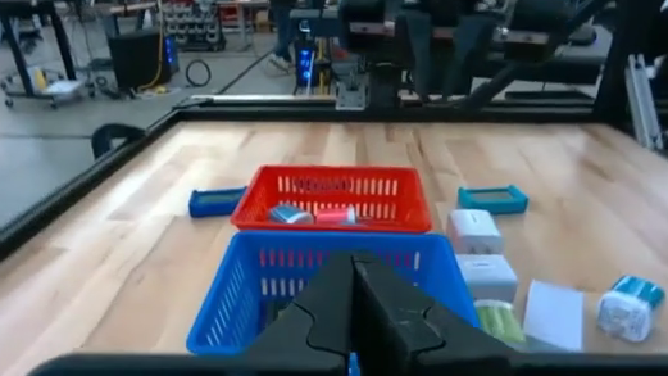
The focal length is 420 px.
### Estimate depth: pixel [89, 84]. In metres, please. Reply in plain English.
Pixel [89, 84] is at a depth of 4.189 metres.

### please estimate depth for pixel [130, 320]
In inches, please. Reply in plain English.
Looking through the camera, pixel [130, 320] is about 11.8 inches away.

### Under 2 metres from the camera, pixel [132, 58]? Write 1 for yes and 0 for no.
0

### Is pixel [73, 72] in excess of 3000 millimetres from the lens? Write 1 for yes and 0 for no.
1

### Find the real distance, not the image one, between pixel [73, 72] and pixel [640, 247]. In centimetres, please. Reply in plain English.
A string stretched from pixel [73, 72] to pixel [640, 247] would measure 503.2 centimetres.

